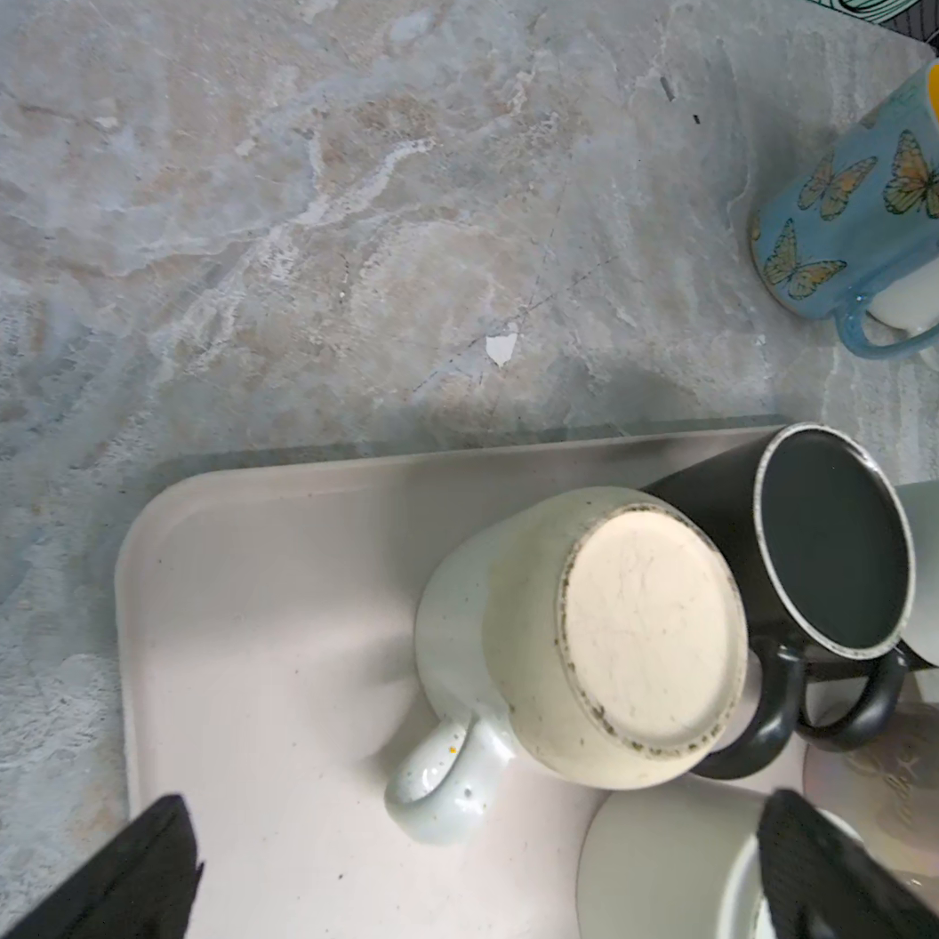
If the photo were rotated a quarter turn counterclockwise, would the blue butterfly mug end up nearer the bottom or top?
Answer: top
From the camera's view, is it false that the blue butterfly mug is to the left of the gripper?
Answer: yes
